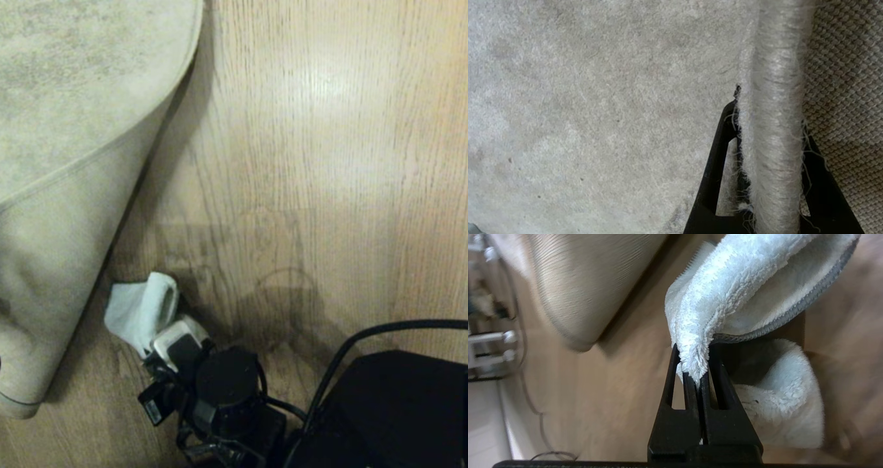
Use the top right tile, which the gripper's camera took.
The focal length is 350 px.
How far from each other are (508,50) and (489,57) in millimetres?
28

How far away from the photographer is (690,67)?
0.874ft

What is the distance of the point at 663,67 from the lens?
0.909ft

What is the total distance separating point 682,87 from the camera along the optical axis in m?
0.279

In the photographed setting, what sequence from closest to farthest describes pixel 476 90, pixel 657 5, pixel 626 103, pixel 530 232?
pixel 657 5, pixel 626 103, pixel 476 90, pixel 530 232

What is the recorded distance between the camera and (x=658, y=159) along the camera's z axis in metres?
0.334

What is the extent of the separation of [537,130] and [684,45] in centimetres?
20.3

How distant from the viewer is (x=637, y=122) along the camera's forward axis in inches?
12.60

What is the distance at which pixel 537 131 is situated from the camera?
15.13 inches

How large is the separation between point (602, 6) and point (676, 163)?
147 mm

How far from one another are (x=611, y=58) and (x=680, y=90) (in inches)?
2.42

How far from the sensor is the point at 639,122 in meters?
0.318

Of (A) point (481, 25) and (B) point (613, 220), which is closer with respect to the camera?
(A) point (481, 25)

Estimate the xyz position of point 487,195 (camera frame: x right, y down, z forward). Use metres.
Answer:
(-0.246, 0.106, 0.506)

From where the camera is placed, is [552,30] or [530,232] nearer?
[552,30]

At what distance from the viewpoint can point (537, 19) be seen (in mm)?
305

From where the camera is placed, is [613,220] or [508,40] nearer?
[508,40]

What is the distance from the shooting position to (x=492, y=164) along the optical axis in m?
0.455

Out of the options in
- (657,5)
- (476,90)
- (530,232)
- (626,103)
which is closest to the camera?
(657,5)

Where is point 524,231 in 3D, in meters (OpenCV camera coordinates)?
(-0.209, 0.162, 0.523)

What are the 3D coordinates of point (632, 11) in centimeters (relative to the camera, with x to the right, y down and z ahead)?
(-2.9, -7.6, 26.3)

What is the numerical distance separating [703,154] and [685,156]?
1.8 cm

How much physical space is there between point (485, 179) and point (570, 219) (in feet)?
0.397
